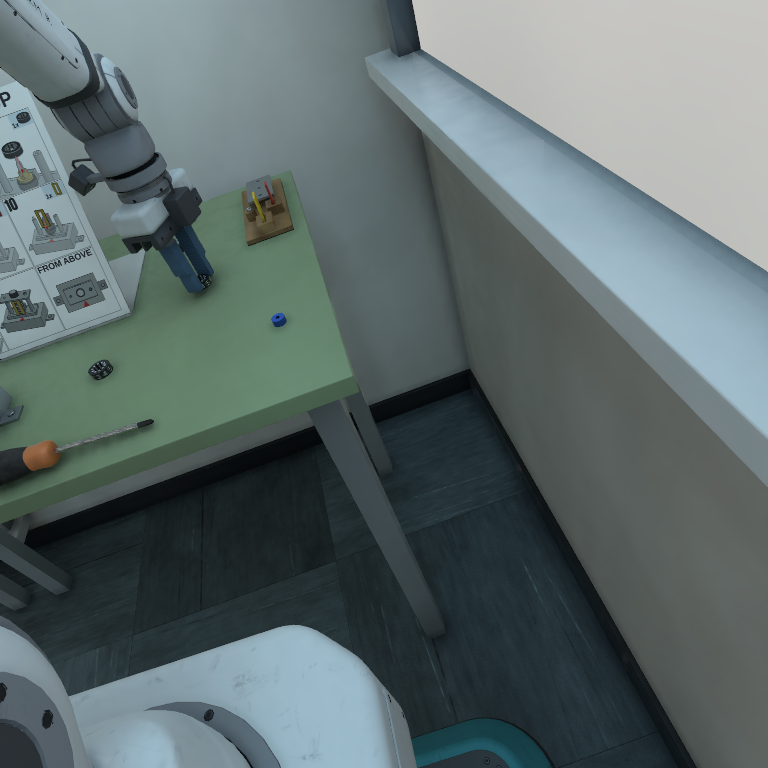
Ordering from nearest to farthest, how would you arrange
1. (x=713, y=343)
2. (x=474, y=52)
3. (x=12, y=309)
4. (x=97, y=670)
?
1. (x=713, y=343)
2. (x=474, y=52)
3. (x=12, y=309)
4. (x=97, y=670)

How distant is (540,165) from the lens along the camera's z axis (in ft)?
1.551

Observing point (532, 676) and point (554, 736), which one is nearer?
point (554, 736)

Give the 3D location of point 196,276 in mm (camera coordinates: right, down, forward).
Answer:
(-243, -139, 699)

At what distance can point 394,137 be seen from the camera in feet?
3.531

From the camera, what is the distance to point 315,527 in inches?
54.19

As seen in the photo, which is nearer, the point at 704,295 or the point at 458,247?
the point at 704,295

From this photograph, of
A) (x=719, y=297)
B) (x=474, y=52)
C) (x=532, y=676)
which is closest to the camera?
(x=719, y=297)

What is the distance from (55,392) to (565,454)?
0.751 m

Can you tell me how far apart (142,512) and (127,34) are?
3.942 ft

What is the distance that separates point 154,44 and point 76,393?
2.061 ft

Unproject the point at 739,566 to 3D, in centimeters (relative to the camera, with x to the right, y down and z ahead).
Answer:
(32.1, 16.5, 48.7)

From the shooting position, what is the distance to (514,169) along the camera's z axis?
48.0cm

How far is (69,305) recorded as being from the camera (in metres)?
0.715

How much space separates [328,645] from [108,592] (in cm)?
134.6

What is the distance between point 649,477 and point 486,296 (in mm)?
528

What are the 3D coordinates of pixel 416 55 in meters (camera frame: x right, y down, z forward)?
(0.049, -0.495, 0.814)

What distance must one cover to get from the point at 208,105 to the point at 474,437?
97.6 cm

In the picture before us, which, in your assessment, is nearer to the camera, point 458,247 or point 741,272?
point 741,272

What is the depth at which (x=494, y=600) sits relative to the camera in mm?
1134

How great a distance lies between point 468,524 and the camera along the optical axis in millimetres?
1272

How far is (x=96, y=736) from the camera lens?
0.712 feet

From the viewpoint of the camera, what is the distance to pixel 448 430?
1.486 m
